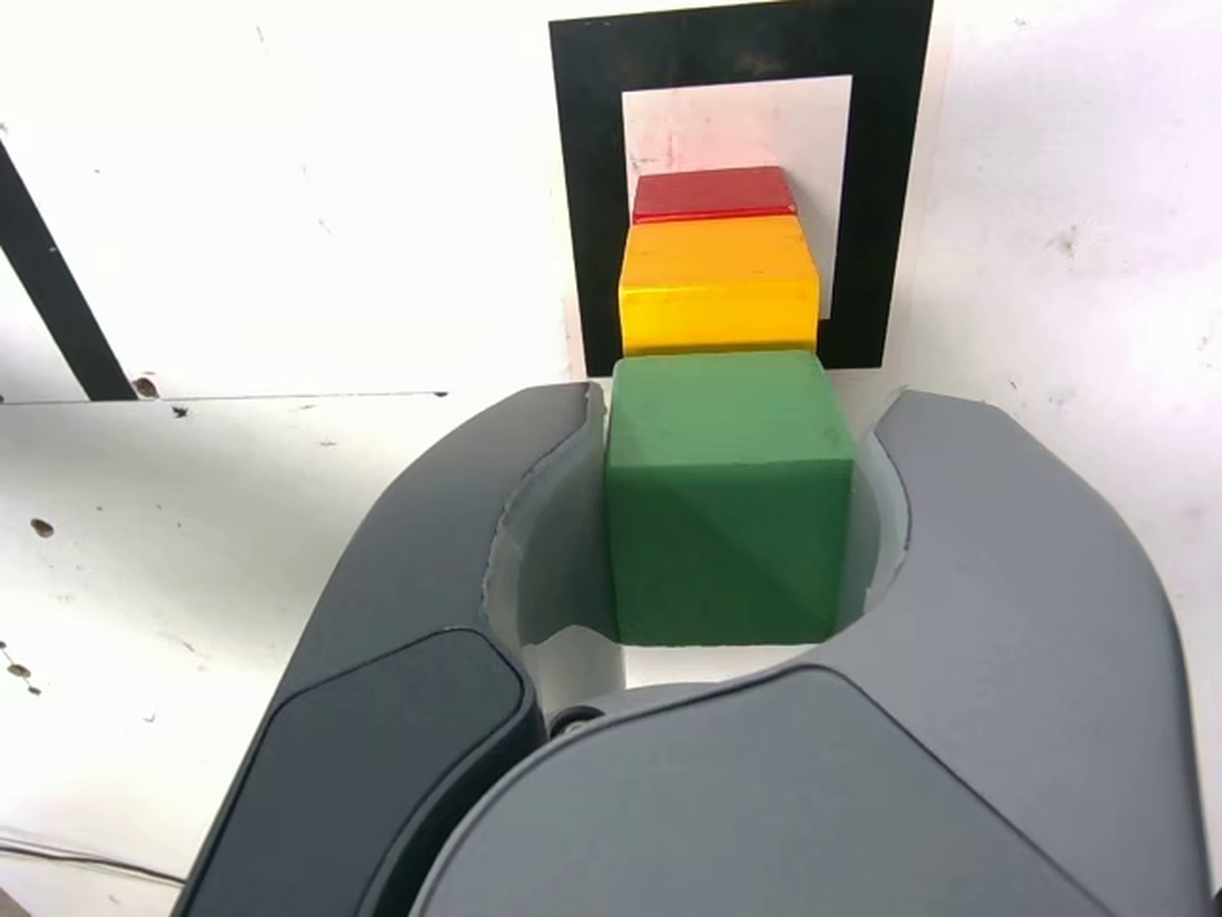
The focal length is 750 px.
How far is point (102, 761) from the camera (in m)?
0.428
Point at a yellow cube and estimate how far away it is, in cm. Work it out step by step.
Pixel: (707, 285)
Edge pixels: (621, 288), (817, 281)
Size in the image = sqrt((817 - 621)**2 + (288 - 281)**2) = 196 px
True size ~ 3.7 cm
Distance = focal length * true size / size in the image = 750 * 3.7 / 196 = 14.2 cm
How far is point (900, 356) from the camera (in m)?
0.240
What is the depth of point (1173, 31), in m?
0.184
